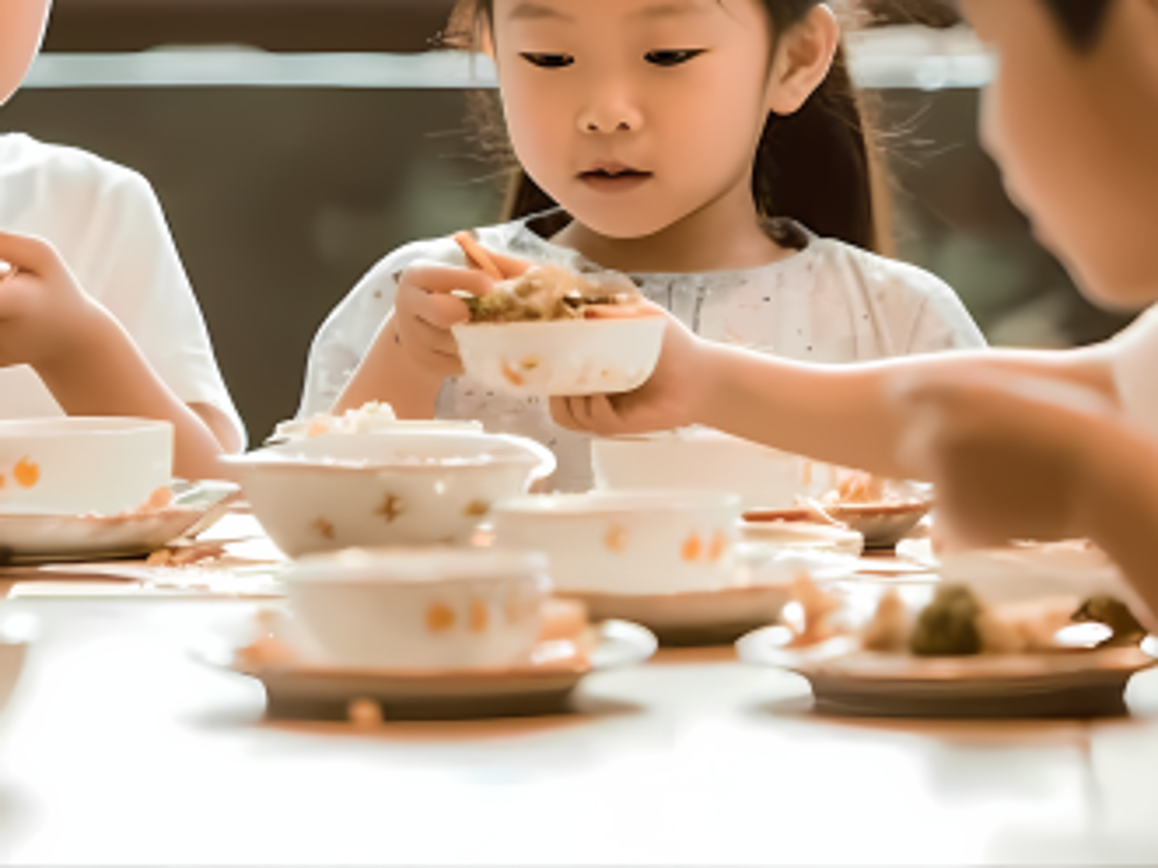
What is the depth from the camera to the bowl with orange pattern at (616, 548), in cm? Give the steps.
Edges: (492, 541), (737, 541)
True size across the view ≈ 9.6 cm
Size in pixels = 737 − 492 = 245 px
Focal length ≈ 6940 px
Depth = focal length × true size / size in pixels = 6940 × 9.6 / 245 = 271.9 cm
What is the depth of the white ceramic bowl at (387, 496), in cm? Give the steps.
Edges: (242, 492), (553, 465)
True size across the view ≈ 12.7 cm
Size in pixels = √((553 − 242)² + (492 − 465)²) = 312 px
Depth = focal length × true size / size in pixels = 6940 × 12.7 / 312 = 282.5 cm
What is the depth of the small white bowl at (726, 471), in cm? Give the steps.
Edges: (590, 448), (834, 482)
True size across the view ≈ 10.7 cm
Size in pixels = √((834 − 590)² + (482 − 448)²) = 246 px
Depth = focal length × true size / size in pixels = 6940 × 10.7 / 246 = 301.9 cm
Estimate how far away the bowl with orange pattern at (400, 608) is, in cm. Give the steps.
Edges: (286, 597), (550, 598)
True size across the view ≈ 9.8 cm
Size in pixels = √((550 − 286)² + (598 − 597)²) = 264 px
Depth = focal length × true size / size in pixels = 6940 × 9.8 / 264 = 257.6 cm
